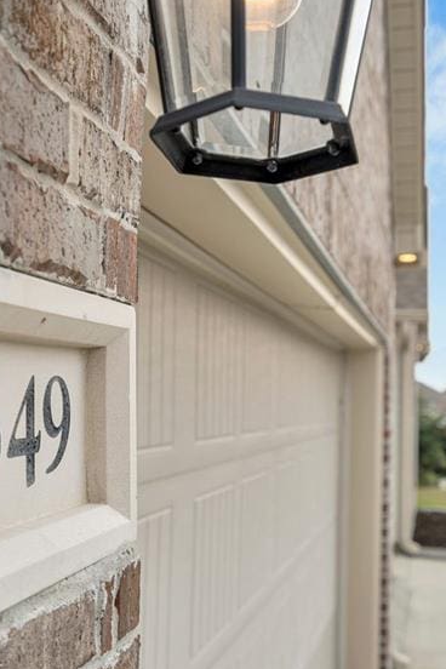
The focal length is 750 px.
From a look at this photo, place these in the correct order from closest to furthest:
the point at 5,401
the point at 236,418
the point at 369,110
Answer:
the point at 5,401 < the point at 236,418 < the point at 369,110

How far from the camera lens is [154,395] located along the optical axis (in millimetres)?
1875

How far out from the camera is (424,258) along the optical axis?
6.09 meters

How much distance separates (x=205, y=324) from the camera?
2314mm

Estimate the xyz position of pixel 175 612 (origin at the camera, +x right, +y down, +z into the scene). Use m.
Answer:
(-0.13, 0.75, 1.99)

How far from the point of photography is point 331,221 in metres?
2.71

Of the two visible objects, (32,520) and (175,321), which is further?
(175,321)

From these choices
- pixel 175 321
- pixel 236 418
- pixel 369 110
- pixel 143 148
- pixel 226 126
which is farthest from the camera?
pixel 369 110

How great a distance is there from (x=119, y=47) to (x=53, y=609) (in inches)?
26.8

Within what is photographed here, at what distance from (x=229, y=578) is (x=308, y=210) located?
1245 mm

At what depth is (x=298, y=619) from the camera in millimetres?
3628

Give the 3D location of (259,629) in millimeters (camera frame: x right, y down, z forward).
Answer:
(145, 1157, 2902)

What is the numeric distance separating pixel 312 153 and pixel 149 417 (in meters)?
1.02

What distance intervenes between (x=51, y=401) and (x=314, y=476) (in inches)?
131

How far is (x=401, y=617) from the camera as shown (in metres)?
6.23

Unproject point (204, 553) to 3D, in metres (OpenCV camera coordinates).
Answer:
(-0.06, 0.67, 2.26)

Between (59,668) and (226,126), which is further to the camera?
(226,126)

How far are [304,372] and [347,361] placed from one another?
1.27 meters

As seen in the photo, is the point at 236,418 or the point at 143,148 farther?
the point at 236,418

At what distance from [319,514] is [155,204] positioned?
2.94m

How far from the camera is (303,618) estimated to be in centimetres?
374

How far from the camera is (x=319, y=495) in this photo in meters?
4.19

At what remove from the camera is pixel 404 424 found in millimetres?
10295
